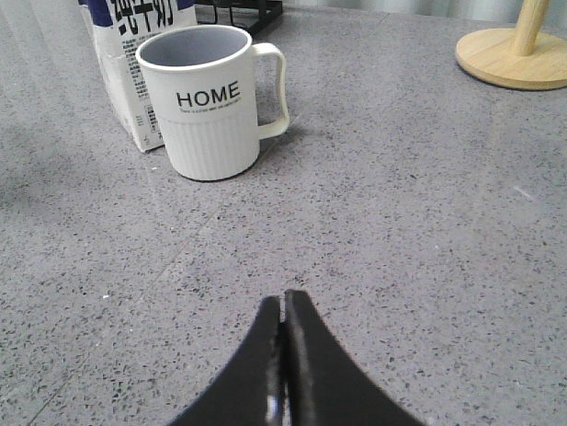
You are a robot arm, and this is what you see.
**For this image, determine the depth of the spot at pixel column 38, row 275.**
Roughly 29.2 centimeters.

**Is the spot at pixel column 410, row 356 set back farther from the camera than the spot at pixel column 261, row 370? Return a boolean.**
True

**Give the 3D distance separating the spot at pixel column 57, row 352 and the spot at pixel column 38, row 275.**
Roughly 6.7 centimeters.

